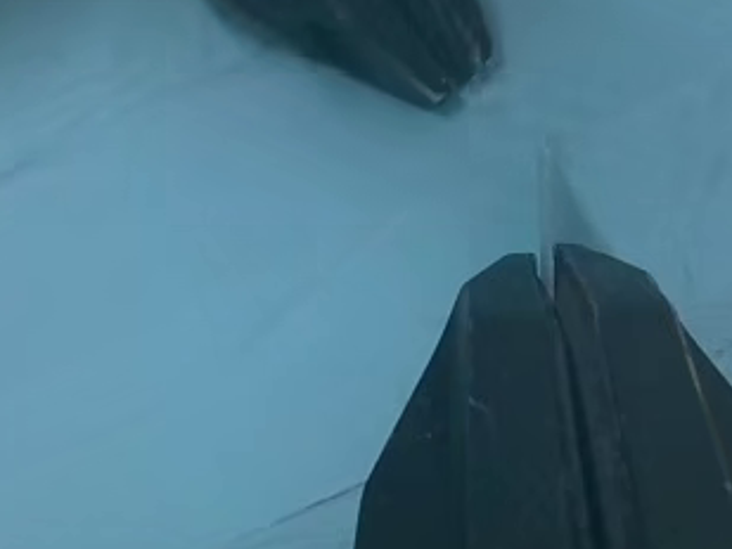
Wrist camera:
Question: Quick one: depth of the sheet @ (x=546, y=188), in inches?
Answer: 4 in

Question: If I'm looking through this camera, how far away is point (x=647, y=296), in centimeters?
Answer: 8 cm

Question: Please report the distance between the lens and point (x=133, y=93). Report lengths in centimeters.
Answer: 13 cm

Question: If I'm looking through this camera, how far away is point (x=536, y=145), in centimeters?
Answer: 11 cm

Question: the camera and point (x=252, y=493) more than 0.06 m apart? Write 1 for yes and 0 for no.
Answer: 1

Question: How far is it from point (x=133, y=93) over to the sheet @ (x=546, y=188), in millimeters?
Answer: 61 mm

